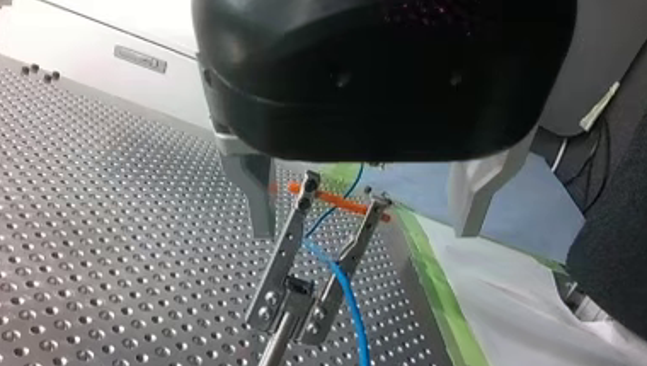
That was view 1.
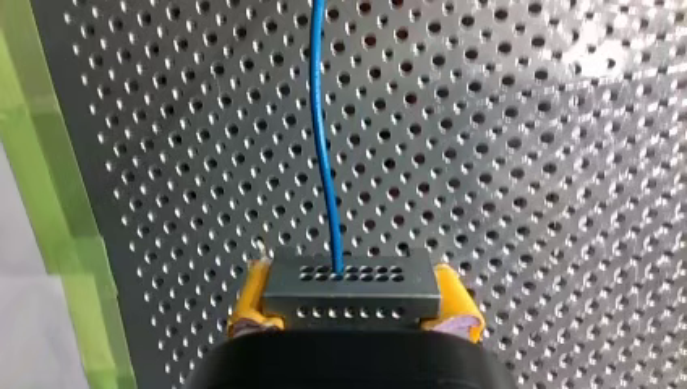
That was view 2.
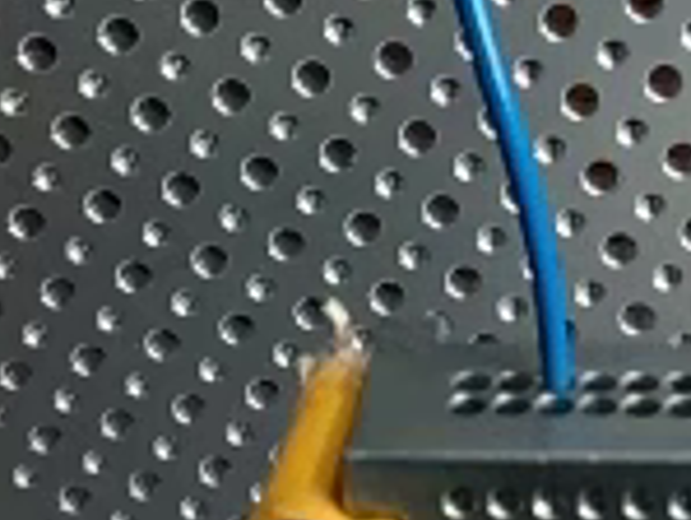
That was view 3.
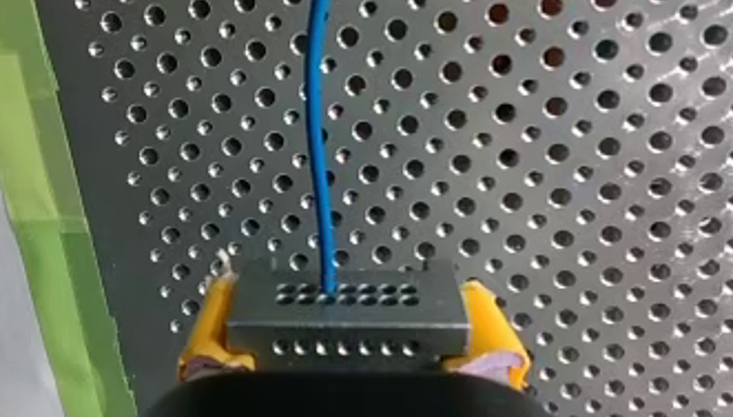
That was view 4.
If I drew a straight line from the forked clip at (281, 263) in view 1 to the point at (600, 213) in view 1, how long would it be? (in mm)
841 mm.
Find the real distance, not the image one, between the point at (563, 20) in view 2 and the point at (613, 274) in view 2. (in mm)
168 mm.
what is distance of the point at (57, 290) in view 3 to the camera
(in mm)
373 mm.
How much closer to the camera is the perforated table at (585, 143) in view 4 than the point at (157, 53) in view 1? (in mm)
947 mm.
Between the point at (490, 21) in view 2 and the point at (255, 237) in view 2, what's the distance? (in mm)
207 mm.
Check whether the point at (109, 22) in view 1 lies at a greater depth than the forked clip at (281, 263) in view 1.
Yes.
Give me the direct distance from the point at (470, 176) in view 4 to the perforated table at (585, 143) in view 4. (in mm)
49 mm.
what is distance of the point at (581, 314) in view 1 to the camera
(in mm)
811 mm.
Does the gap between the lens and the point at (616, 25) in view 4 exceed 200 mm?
Yes.
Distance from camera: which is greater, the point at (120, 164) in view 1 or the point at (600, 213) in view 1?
The point at (600, 213) in view 1.
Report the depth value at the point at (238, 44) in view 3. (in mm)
330 mm.
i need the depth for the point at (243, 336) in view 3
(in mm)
371 mm.
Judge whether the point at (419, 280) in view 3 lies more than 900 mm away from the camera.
No.
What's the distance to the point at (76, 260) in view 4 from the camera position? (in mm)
328 mm.
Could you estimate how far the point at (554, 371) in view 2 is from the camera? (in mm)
352 mm.
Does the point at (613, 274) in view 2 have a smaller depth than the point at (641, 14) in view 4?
No.
